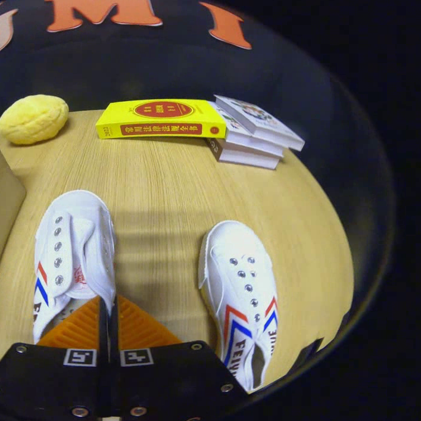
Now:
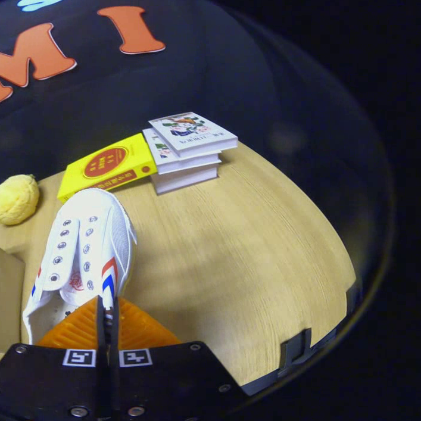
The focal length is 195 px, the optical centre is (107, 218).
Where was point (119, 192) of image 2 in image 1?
[172, 144]
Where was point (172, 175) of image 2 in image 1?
[237, 148]
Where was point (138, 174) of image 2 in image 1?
[204, 131]
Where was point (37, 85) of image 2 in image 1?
[110, 26]
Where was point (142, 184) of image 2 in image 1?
[200, 145]
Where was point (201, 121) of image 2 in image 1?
[268, 116]
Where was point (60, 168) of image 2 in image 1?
[93, 109]
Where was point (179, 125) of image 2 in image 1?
[249, 110]
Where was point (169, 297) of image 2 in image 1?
hidden
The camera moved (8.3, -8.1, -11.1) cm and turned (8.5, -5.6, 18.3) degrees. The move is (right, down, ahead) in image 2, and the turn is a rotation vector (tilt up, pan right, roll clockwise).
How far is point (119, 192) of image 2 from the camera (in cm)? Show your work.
Same point in image 1: (172, 144)
Lens distortion: too large to triangulate
Depth ≈ 47.2 cm
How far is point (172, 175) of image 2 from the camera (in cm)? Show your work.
Same point in image 1: (237, 148)
Lens distortion: too large to triangulate
Depth ≈ 39.2 cm
